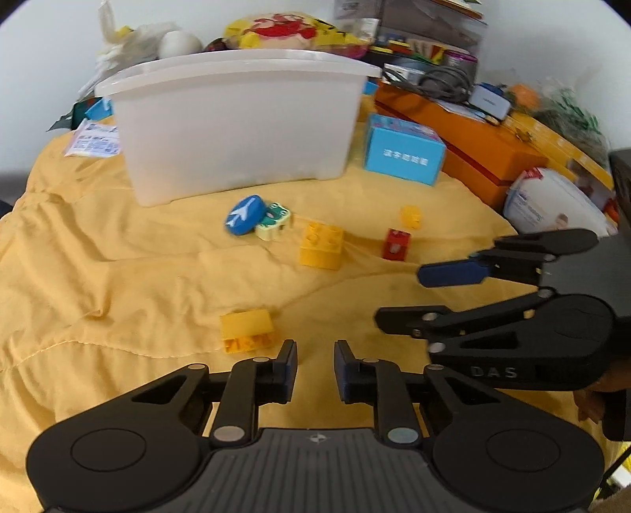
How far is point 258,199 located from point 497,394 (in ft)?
0.717

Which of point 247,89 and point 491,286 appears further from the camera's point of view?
point 491,286

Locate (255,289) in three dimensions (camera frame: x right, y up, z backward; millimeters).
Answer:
(-42, -6, -205)

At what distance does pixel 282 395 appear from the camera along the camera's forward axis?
0.332ft

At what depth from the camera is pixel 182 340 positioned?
0.170m

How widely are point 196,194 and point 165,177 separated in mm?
40

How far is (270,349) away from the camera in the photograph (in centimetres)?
17.5

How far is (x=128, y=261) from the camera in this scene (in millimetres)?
201

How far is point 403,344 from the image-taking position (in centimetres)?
18.7

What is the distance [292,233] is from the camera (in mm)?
250

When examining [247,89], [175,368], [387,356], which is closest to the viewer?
[175,368]

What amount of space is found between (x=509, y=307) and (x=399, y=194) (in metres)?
0.231

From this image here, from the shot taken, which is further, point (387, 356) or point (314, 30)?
point (314, 30)

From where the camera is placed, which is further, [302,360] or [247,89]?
[247,89]

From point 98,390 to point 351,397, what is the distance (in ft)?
0.491

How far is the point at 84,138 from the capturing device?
0.303 meters

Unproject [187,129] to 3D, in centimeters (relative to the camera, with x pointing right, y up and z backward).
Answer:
(-11.2, 13.3, -21.6)

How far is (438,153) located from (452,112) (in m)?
0.095

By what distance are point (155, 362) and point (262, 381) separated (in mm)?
99

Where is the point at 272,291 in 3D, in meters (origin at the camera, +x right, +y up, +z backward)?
(-0.030, -0.007, -0.206)

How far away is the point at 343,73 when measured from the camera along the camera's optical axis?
0.223m

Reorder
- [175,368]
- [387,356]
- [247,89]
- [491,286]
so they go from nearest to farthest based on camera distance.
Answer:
1. [175,368]
2. [387,356]
3. [247,89]
4. [491,286]

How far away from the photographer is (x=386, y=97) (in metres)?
0.447
